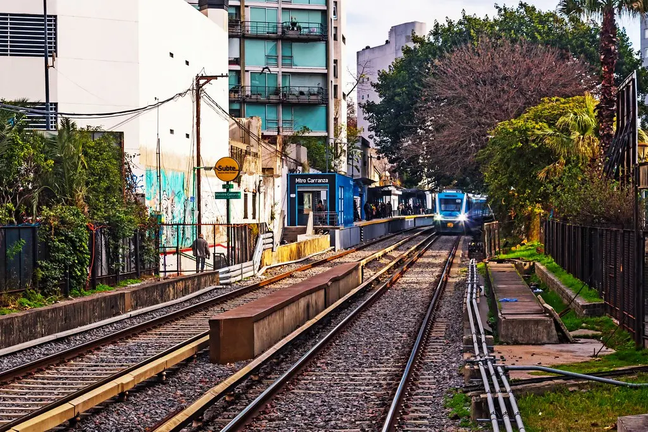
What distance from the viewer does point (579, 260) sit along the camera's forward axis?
68.6 ft

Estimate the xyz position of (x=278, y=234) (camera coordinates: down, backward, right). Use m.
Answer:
(1.08, -47.91, -2.62)

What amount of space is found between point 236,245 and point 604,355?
18.6 metres

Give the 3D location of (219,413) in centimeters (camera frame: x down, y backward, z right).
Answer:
(235, -1001, -124)

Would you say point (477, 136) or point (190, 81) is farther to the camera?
point (477, 136)

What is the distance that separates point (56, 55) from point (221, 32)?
13.5m

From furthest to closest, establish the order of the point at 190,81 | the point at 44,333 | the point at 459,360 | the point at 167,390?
the point at 190,81, the point at 44,333, the point at 459,360, the point at 167,390

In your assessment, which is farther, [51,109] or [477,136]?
[477,136]

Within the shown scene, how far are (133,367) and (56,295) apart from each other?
26.3 ft

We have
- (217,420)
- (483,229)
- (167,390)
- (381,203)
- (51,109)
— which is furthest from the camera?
(381,203)

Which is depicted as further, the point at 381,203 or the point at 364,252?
the point at 381,203

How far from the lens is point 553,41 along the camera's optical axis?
2525 inches

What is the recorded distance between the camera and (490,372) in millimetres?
10469

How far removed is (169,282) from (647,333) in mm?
13109

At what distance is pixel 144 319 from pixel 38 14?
16.7 meters

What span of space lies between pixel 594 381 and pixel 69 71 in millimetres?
25954

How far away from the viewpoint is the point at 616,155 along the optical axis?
25047 millimetres

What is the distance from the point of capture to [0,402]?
10.6m

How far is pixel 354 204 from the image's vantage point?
61344mm

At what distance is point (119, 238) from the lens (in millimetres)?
23688

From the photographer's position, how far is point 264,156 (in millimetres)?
52250

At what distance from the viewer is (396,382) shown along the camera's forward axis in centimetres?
1184

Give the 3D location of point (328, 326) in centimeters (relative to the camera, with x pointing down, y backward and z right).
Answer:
(237, -1798, 9)
